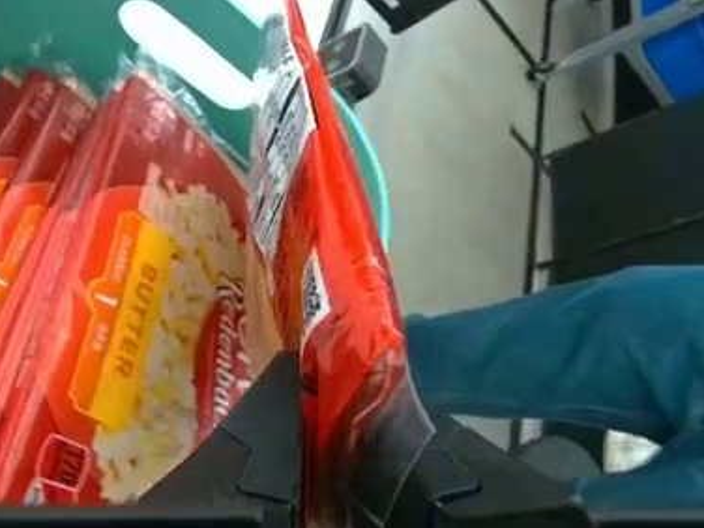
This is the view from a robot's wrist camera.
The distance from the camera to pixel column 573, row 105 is 121 inches.
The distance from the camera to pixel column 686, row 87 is 106 inches.
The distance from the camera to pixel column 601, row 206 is 95 inches.
